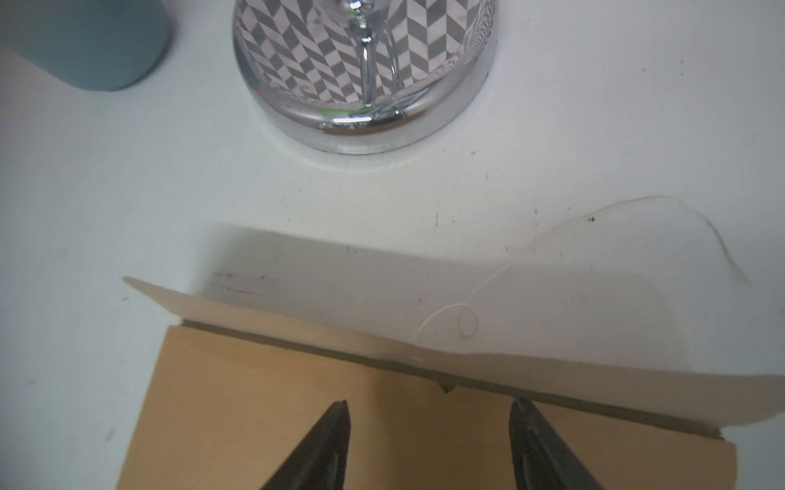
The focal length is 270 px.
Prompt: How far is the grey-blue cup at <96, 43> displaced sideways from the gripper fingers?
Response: Approximately 17.0 centimetres left.

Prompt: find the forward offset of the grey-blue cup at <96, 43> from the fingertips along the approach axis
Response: About 11.3 centimetres.

